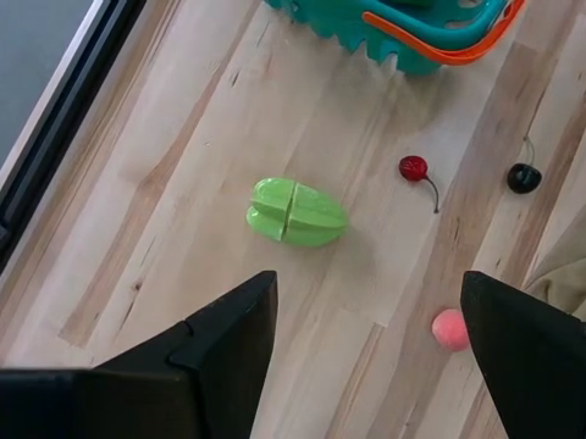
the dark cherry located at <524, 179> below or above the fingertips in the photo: Above.
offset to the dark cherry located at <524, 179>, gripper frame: 137 millimetres right, 21 millimetres down, 217 millimetres forward.
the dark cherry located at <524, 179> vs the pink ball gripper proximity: The pink ball.
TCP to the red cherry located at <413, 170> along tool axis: 224 millimetres.
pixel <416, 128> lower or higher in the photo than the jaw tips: Higher.
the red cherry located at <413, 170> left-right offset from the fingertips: 47 millimetres right.
